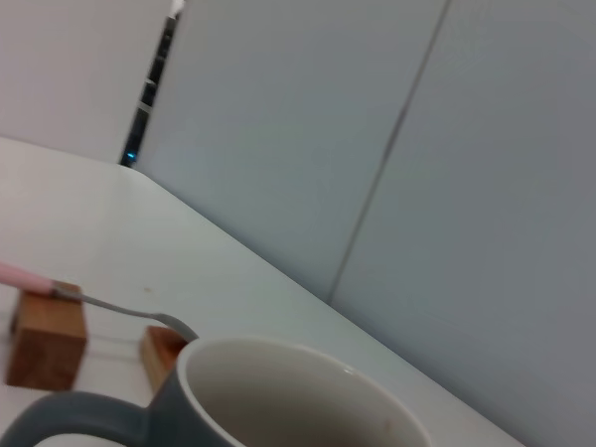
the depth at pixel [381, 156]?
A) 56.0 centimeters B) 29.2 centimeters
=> A) 56.0 centimeters
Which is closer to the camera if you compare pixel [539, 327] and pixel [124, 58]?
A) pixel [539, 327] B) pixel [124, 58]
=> A) pixel [539, 327]
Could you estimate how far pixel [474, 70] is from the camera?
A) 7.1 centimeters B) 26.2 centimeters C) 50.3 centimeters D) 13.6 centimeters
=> C) 50.3 centimeters
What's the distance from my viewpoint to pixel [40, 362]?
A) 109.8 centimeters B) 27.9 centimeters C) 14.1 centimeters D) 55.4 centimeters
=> B) 27.9 centimeters
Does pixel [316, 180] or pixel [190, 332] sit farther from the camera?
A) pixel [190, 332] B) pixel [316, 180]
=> B) pixel [316, 180]
